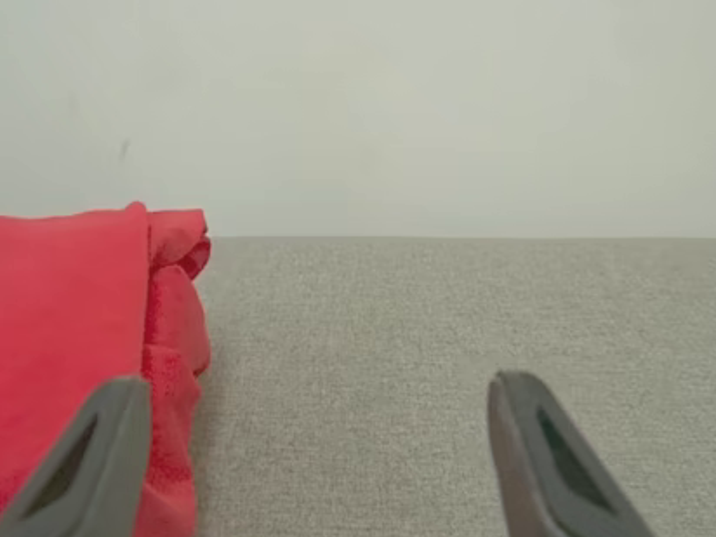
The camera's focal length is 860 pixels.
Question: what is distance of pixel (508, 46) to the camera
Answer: 24.3 in from the camera.

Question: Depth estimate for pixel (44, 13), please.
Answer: Pixel (44, 13) sits about 23.9 in away.

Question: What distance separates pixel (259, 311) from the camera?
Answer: The camera is 15.1 in from pixel (259, 311).

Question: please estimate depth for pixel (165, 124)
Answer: Close to 25.0 in.

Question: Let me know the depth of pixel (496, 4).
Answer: Around 23.9 in.

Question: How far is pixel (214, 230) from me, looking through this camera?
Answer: Its depth is about 26.2 in.

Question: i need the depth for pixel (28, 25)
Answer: That's 24.1 in.

